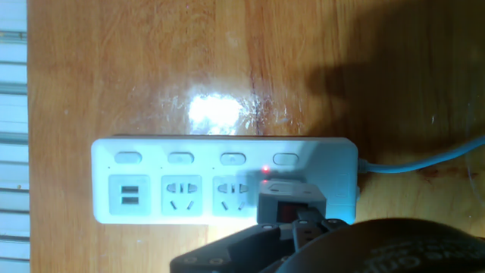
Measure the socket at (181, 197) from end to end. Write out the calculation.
True size: about 3.4 cm
Endpoints: (181, 175), (181, 216)
Size in the image = 216 - 175 = 41 px
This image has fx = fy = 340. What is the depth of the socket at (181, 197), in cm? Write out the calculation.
Distance = focal length * true size / size in the image = 340 * 3.4 / 41 = 28.2 cm
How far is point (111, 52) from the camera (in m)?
0.30
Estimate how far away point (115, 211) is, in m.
0.28
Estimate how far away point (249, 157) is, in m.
0.27
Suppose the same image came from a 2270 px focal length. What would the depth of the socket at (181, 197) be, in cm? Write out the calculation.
Distance = focal length * true size / size in the image = 2270 * 3.4 / 41 = 188.2 cm
